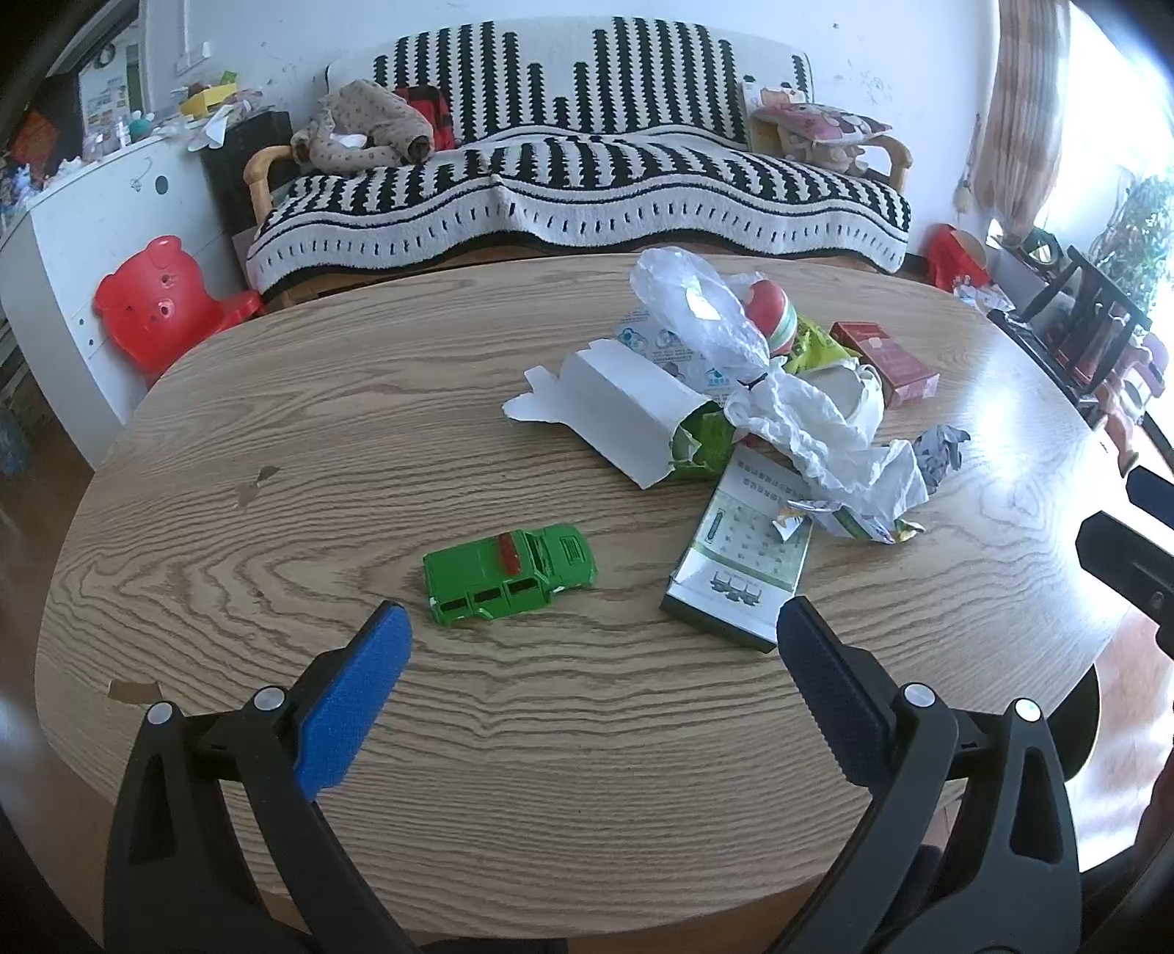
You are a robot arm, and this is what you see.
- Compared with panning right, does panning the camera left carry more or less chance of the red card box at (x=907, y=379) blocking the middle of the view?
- less
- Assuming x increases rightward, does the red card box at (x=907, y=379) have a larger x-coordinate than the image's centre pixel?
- yes
